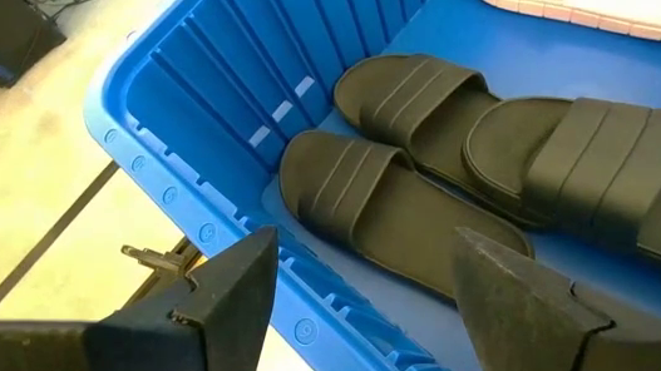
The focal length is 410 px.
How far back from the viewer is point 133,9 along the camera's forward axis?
2104 millimetres

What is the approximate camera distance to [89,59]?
2039 millimetres

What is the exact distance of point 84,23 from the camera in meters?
2.184

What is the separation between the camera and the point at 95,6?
87.34 inches

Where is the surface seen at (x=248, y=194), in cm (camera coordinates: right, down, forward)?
(-7.8, 0.9, 38.7)

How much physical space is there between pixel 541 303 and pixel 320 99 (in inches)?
14.00

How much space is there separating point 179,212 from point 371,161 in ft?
0.557

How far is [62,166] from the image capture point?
178.2 cm

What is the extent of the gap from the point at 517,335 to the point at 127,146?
216mm

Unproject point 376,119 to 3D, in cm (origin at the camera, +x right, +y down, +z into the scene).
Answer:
(4.0, -5.7, 35.1)

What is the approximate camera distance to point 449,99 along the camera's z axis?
0.355m

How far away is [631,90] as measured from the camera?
13.61 inches

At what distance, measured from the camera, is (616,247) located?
0.269m

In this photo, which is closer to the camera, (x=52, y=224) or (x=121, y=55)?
(x=121, y=55)

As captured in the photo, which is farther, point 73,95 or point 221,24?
point 73,95

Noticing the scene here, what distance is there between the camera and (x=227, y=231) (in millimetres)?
187

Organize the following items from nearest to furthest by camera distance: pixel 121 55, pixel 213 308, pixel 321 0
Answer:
pixel 213 308, pixel 121 55, pixel 321 0

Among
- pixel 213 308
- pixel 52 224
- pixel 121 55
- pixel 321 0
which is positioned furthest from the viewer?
pixel 52 224

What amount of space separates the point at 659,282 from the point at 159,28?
14.91 inches

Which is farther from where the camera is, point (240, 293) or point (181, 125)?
point (181, 125)

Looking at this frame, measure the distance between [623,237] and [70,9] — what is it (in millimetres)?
2849

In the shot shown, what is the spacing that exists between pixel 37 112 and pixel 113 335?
2.480 m

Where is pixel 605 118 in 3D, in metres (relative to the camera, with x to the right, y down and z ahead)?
(0.179, -0.044, 0.266)
